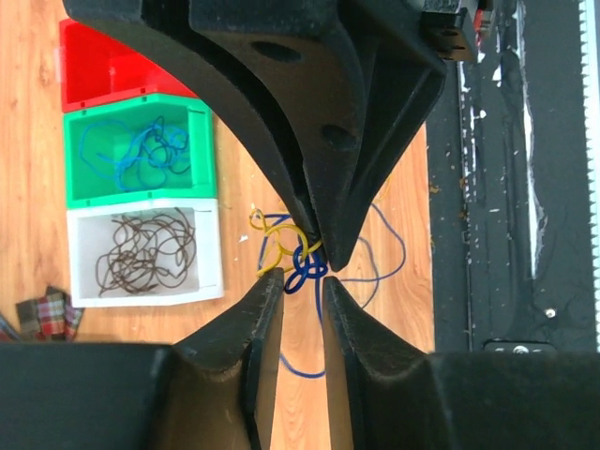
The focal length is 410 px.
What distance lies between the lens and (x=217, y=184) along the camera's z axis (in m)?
0.527

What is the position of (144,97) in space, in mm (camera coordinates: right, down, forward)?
(-179, -148, 468)

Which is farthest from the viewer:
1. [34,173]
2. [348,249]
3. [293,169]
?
[34,173]

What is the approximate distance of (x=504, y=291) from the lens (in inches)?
16.66

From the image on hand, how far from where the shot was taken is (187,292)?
471 mm

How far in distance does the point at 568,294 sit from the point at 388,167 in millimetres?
365

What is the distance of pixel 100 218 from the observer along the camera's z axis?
0.521m

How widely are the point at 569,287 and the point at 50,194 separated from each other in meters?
0.691

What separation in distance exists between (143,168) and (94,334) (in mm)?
250

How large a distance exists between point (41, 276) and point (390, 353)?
67.4 cm

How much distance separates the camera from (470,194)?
437mm

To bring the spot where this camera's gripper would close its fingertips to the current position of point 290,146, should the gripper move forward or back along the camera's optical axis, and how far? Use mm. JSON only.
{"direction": "back", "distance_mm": 40}

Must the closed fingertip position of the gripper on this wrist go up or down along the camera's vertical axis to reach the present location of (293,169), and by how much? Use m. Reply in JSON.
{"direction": "up", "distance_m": 0.036}

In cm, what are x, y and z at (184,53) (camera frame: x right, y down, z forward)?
(-2.2, -3.2, 7.5)

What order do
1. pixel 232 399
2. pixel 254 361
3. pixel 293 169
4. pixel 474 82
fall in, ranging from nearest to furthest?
pixel 232 399
pixel 254 361
pixel 293 169
pixel 474 82

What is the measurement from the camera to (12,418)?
3.1 cm

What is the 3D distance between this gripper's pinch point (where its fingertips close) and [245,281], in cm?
37.3

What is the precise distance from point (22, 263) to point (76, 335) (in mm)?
148

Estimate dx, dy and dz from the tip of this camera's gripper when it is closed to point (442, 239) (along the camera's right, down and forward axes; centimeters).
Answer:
(15.9, -0.4, 30.3)

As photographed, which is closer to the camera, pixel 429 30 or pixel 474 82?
pixel 429 30

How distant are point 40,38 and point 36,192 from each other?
0.238m

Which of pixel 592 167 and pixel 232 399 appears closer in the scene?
pixel 232 399

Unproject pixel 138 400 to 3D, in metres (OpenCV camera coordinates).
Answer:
(-0.013, 0.014, 0.032)

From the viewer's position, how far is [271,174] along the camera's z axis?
0.119 m

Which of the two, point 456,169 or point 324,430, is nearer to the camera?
point 456,169

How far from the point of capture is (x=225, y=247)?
521 mm

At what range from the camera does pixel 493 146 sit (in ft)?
1.412
